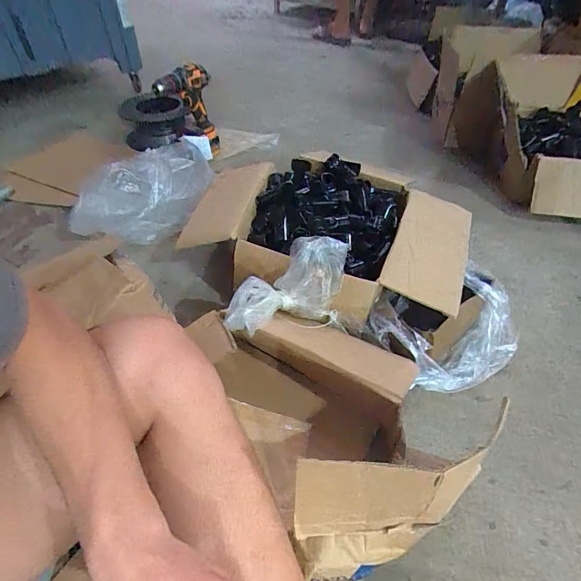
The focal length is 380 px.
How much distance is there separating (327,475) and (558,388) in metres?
0.517

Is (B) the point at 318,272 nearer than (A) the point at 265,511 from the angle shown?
No

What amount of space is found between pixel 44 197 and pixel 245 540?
3.683 ft

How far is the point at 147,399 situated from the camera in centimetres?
39.1

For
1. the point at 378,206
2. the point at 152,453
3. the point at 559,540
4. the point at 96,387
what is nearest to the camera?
the point at 96,387

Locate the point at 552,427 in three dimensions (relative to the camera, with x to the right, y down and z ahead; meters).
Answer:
(0.415, 0.218, 0.601)

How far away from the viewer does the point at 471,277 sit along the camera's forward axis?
0.679m

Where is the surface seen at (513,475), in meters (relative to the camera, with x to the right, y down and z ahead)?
(0.325, 0.270, 0.553)

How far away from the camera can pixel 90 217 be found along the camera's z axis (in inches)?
33.93

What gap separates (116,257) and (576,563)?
0.793 m

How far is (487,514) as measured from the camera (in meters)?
0.522

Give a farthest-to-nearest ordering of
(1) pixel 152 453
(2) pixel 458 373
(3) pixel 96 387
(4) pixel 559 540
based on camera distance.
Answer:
(2) pixel 458 373 > (4) pixel 559 540 > (1) pixel 152 453 > (3) pixel 96 387

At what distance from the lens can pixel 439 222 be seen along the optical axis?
734mm

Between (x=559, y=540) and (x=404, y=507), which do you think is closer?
(x=404, y=507)

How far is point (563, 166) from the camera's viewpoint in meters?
0.875

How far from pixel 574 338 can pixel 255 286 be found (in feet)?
1.991

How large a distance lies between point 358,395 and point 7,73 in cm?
160.1

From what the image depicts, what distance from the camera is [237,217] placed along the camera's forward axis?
2.821 ft

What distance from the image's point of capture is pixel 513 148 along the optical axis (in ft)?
3.123

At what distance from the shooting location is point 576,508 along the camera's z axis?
52.9 centimetres

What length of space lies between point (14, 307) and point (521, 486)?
2.173 feet

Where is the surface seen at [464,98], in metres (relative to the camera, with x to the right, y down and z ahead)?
(0.504, -0.557, 1.099)

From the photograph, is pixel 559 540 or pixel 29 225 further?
pixel 29 225
